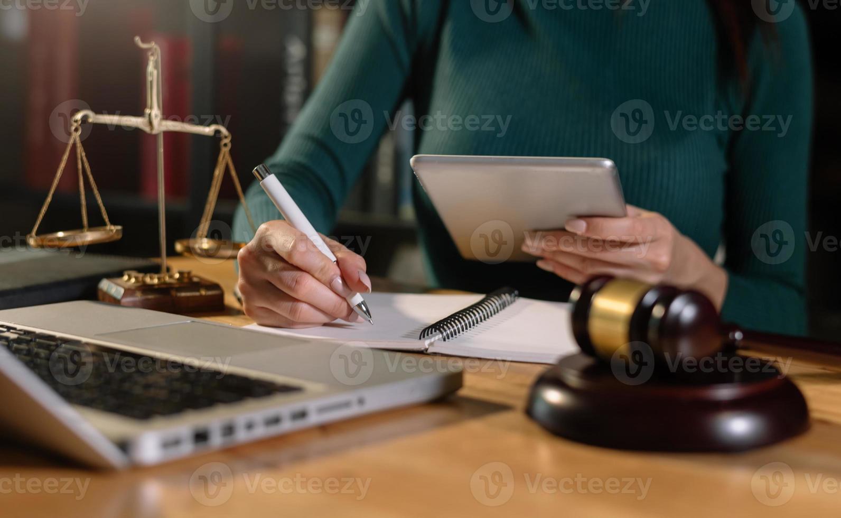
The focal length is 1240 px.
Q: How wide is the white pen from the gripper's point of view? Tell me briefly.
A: It measures about 11mm.
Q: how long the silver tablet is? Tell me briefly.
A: About 152mm, I think.
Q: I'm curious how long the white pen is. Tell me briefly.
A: Around 154mm long.
